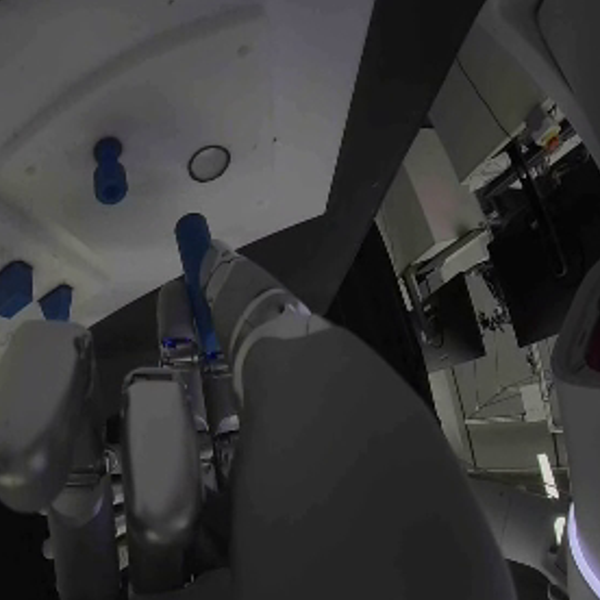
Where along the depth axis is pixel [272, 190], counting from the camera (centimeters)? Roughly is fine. 20
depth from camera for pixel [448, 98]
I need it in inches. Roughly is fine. 36
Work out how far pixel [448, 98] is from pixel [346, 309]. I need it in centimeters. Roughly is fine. 85
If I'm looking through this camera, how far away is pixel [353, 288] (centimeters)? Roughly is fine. 143
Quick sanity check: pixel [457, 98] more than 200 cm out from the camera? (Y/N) N
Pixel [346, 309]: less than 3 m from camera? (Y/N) Y
